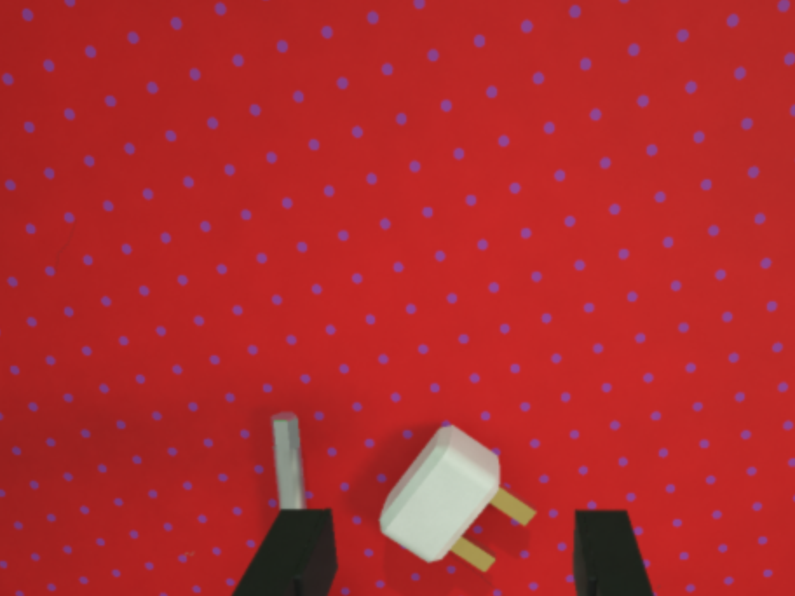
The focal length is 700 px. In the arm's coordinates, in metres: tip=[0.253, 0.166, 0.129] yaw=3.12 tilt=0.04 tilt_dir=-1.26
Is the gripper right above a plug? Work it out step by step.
Plug: pixel (450, 499)
Going straight down, the gripper lands at: (476, 389)
Error right in the picture: about -0.007 m
Error up in the picture: about -0.027 m
Picture right, in the arm's axes = (cos(yaw), sin(yaw)) = (cos(3.12), sin(3.12)) = (-1.000, 0.022)
Picture up, in the arm's axes = (-sin(yaw), cos(yaw)) = (-0.022, -1.000)
Move = error right * picture right + error up * picture up = -0.007 * (-1.000, 0.022) + (-0.027) * (-0.022, -1.000) = (0.008, 0.027) m
Target = tip + move = (0.253, 0.166) + (0.008, 0.027) = (0.261, 0.193) m
Length of the move = sqrt(0.008^2 + 0.027^2) = 0.028 m
Lined up (within 0.02 m)? 0.028 >= 0.02, so no
